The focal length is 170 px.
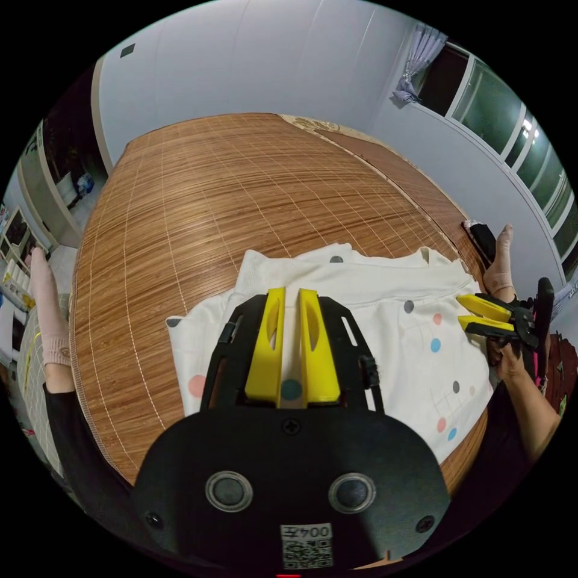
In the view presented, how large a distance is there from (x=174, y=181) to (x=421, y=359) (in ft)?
2.102

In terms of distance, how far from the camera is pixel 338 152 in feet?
1.912

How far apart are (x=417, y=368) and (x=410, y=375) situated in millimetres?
18

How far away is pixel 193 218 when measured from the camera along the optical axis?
10.52 inches

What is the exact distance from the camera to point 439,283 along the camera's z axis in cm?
29.7

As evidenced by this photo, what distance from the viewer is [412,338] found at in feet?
0.738

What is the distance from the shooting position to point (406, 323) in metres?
0.234

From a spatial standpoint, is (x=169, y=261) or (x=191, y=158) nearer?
(x=169, y=261)

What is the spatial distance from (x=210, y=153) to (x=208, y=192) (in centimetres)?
26.8

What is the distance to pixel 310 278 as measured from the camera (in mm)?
253

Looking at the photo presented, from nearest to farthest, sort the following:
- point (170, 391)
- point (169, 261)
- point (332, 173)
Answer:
point (170, 391) → point (169, 261) → point (332, 173)

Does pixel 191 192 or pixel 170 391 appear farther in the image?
pixel 191 192

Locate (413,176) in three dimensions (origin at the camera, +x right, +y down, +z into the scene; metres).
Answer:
(0.778, -0.760, 0.767)

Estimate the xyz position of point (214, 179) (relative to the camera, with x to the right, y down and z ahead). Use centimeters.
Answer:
(-18.9, -27.9, 33.2)

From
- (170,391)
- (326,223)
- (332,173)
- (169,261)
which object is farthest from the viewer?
(332,173)

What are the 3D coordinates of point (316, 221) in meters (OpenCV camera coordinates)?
(0.049, -0.147, 0.323)

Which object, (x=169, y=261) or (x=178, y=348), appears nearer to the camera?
(x=178, y=348)

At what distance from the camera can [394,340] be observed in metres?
0.212

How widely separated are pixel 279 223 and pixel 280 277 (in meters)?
0.120

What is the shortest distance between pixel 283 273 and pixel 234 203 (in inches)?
7.44

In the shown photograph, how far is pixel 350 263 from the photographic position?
27.4 cm

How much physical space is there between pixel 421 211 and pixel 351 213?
1.326 ft

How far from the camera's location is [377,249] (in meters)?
0.327
